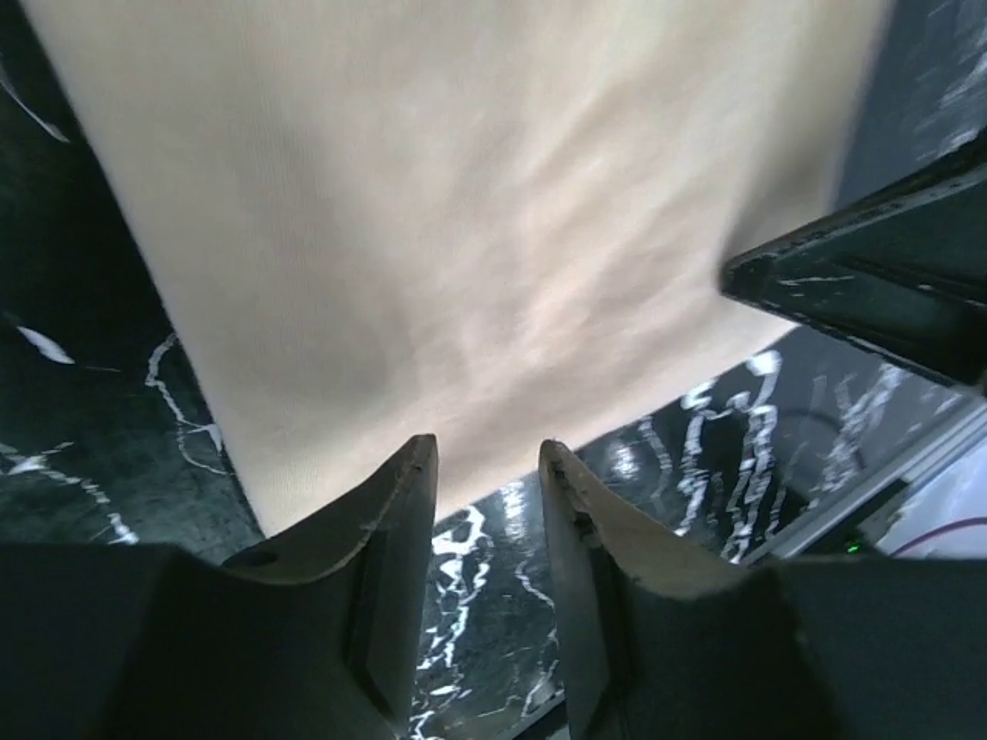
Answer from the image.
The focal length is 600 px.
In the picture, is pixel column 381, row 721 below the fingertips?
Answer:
Yes.
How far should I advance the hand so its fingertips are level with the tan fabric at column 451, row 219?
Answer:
4.8 cm.
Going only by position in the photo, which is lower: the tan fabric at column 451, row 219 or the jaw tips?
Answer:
The jaw tips.
